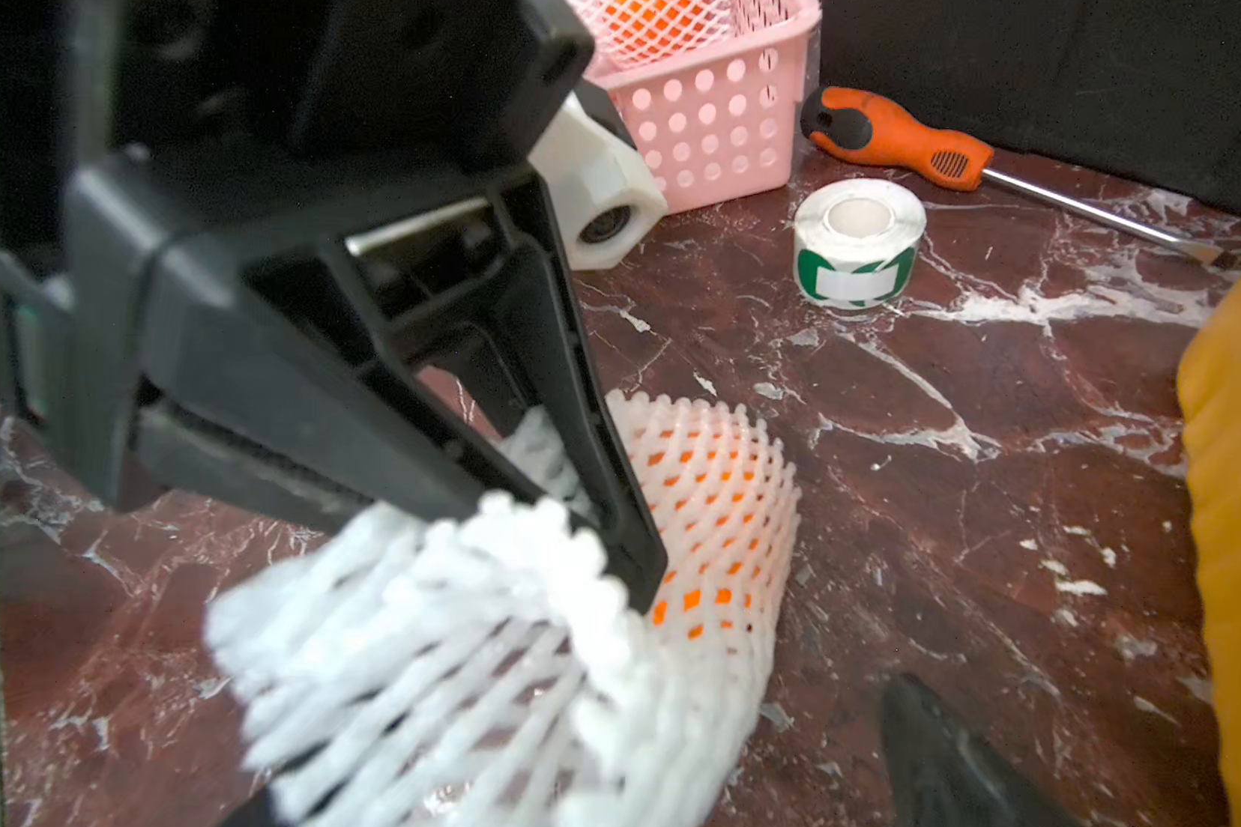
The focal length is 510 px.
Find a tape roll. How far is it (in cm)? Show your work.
Pixel: (862, 219)
Opposite edges: (858, 309), (860, 178)
Size in the image = sqrt((860 - 858)^2 + (309 - 178)^2) = 131 px
Actual size ≈ 5.8 cm
Distance = focal length * actual size / size in the image = 510 * 5.8 / 131 = 22.6 cm
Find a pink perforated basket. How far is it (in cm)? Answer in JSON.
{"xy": [707, 106], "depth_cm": 24.2}
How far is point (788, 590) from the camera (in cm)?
17.4
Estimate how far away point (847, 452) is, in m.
0.197
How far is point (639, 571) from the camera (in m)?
0.097
